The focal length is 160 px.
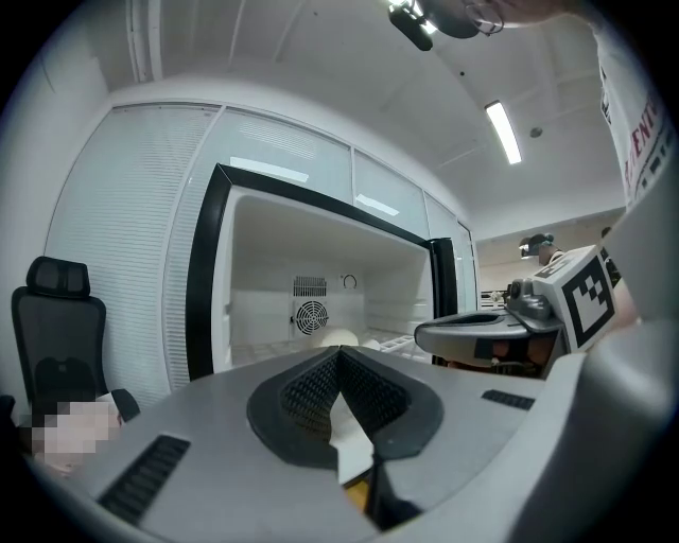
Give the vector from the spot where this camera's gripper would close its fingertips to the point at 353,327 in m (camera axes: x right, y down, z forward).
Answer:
(0.031, 0.105, 0.314)

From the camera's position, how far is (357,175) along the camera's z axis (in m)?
1.161

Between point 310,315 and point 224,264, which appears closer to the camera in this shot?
point 224,264

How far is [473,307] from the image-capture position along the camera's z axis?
233.4cm

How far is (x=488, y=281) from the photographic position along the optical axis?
9.002 feet

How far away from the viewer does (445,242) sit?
0.305m

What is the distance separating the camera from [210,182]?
108mm

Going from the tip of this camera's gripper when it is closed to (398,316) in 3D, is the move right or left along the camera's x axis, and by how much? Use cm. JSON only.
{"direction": "right", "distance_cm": 13.1}

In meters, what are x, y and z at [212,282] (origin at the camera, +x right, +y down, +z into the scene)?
(-0.099, 0.010, 0.105)

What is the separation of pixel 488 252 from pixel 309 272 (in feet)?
13.828

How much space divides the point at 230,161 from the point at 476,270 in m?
3.888

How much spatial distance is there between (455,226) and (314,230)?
2842mm

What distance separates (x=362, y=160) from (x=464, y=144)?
7.385 feet

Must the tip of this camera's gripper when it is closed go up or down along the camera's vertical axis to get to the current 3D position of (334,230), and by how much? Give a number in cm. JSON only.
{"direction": "up", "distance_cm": 10.6}

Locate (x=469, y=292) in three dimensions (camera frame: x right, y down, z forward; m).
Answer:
(2.164, 0.375, 2.231)

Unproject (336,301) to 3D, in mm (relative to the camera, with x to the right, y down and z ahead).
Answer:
(-7, 82, 406)

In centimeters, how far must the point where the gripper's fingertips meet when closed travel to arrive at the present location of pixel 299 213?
13.8

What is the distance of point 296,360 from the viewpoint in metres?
0.087

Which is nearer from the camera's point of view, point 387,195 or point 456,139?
point 387,195

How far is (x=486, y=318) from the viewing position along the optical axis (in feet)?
0.465

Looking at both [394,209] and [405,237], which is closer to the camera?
[405,237]

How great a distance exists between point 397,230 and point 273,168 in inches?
36.32

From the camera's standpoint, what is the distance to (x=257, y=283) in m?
0.306

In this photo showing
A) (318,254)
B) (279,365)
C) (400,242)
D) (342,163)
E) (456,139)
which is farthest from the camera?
(456,139)

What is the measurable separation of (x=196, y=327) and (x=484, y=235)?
4102 millimetres

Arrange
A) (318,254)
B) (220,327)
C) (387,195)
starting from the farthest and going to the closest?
(387,195)
(318,254)
(220,327)

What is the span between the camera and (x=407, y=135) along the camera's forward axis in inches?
71.77
